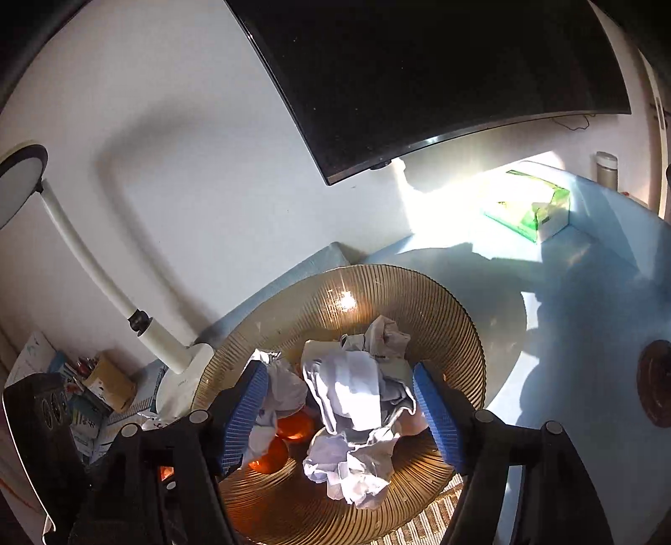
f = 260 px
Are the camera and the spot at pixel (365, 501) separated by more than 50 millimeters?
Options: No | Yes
Yes
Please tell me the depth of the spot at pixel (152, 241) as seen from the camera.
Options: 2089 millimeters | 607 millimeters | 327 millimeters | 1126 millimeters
327 millimeters
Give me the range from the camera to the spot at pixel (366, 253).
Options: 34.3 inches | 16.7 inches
16.7 inches
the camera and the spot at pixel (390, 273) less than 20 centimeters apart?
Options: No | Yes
No
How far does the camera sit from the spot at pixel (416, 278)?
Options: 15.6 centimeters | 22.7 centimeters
22.7 centimeters
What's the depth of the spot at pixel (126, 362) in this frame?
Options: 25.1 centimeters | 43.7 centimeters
43.7 centimeters
